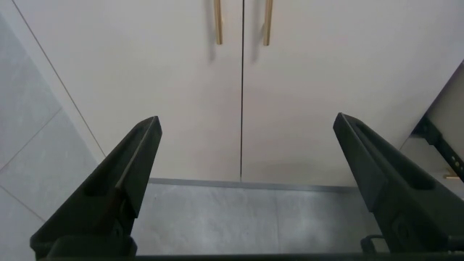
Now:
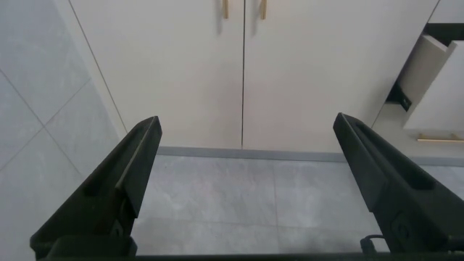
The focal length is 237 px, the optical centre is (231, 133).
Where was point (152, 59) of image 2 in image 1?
[132, 89]
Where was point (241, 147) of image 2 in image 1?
[240, 180]
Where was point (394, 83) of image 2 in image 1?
[424, 115]
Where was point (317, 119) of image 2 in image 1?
[329, 152]
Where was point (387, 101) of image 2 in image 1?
[413, 134]
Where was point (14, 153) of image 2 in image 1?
out of view
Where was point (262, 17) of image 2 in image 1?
[266, 43]
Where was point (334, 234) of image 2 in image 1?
out of view
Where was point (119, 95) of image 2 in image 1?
[96, 126]
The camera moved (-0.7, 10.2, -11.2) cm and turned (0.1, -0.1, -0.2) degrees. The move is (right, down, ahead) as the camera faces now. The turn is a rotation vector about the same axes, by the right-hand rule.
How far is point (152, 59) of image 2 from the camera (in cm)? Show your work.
In image 1: (132, 89)
Lens distortion: small
Corrected for the turn = (132, 89) rotated by (-0.1, 0.1, 0.2) degrees = (133, 89)
Parallax in y = 89 − 59 = 30 px
Pixels from centre = 89 − 133 = -44 px
Depth = (focal length × move down − pixels from centre × move ahead) ÷ parallax = (237 × 10.2 − (-44) × (-11.2)) ÷ 30 = (2417.4 − 492.8) ÷ 30 = 1924.6 ÷ 30 = 64.2 cm
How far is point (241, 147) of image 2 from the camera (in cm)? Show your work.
In image 1: (240, 180)
Lens distortion: small
Corrected for the turn = (240, 180) rotated by (-0.1, 0.1, 0.2) degrees = (240, 180)
Parallax in y = 180 − 147 = 33 px
Pixels from centre = 180 − 133 = 47 px
Depth = (focal length × move down − pixels from centre × move ahead) ÷ parallax = (237 × 10.2 − 47 × (-11.2)) ÷ 33 = (2417.4 − (-526.4)) ÷ 33 = 2943.8 ÷ 33 = 89.2 cm
